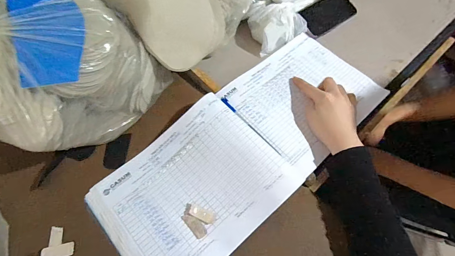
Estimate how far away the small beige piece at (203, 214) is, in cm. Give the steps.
Opposite edges: (188, 207), (215, 220)
Actual size ≈ 4.5 cm
Size in the image = √((215 - 188)² + (220 - 207)²) = 30 px
Focal length ≈ 260 px
Distance from the camera = focal length × actual size / size in the image = 260 × 4.5 / 30 = 39.0 cm
